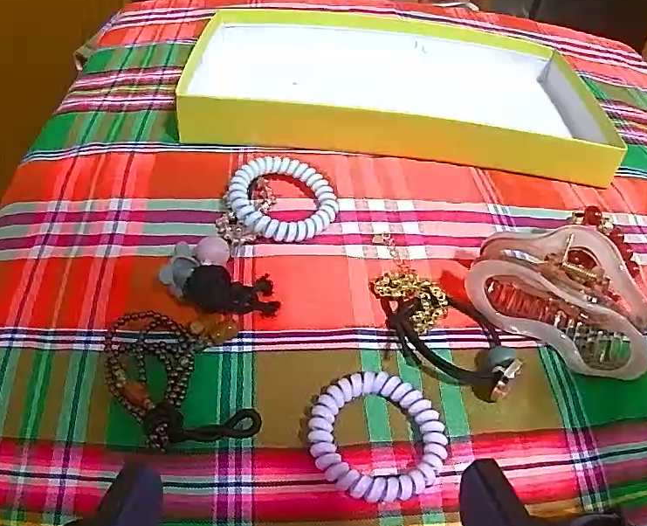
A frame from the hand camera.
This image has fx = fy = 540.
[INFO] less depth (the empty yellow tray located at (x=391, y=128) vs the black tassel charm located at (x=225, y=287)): the black tassel charm
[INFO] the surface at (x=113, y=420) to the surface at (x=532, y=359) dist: 17.8 centimeters
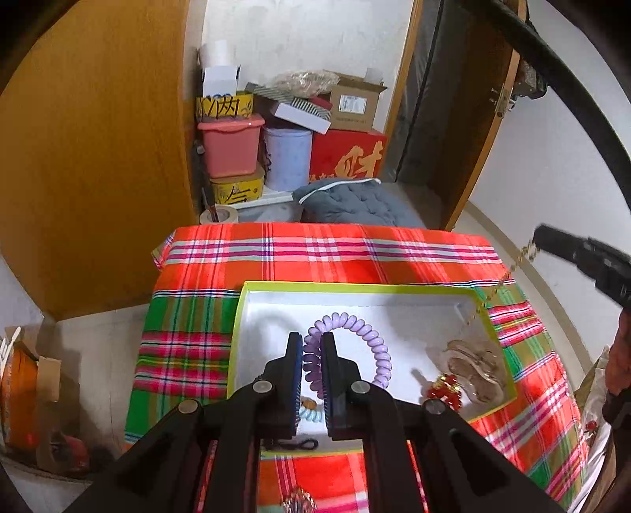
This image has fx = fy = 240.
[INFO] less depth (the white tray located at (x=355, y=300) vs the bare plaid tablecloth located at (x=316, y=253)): the white tray
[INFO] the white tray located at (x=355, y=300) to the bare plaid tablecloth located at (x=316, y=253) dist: 8.9 centimeters
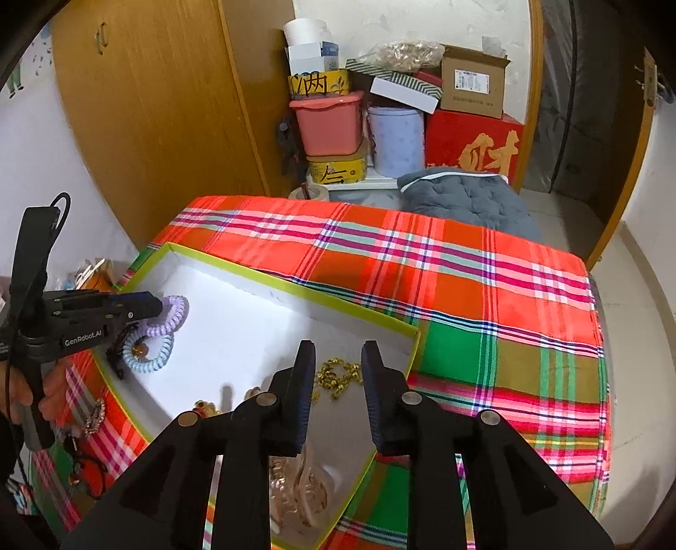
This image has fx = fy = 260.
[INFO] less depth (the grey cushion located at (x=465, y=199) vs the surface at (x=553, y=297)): the surface at (x=553, y=297)
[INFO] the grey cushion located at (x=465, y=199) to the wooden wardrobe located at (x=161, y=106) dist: 87.6 centimeters
